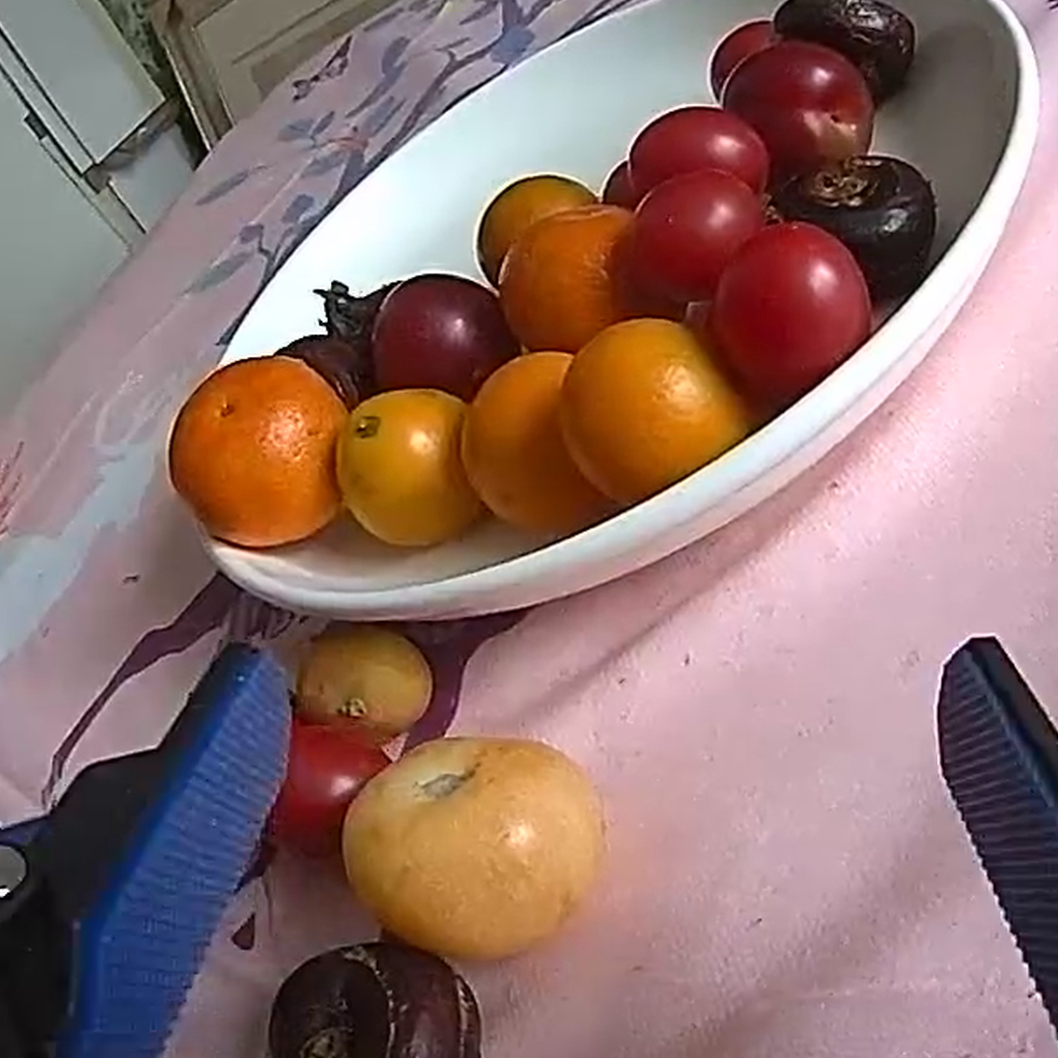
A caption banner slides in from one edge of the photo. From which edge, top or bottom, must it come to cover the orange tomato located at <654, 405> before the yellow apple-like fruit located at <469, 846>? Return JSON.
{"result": "top"}
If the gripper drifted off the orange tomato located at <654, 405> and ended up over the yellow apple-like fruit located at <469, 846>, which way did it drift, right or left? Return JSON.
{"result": "left"}
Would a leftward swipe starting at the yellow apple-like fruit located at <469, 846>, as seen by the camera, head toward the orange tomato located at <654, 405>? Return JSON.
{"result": "no"}
